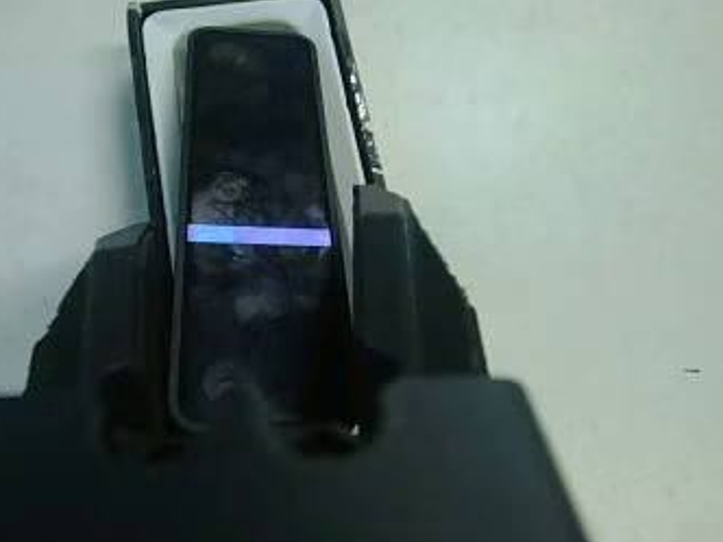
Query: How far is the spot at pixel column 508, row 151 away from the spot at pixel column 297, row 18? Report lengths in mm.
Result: 63 millimetres or so.
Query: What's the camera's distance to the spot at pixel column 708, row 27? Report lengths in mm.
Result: Maybe 191 millimetres.
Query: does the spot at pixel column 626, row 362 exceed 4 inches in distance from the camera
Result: Yes.
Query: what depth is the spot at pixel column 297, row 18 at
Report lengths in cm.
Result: 14.2 centimetres.
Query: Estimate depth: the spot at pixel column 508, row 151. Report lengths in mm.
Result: I'd say 170 millimetres.
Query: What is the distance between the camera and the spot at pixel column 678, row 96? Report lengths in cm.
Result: Depth: 18.2 centimetres.
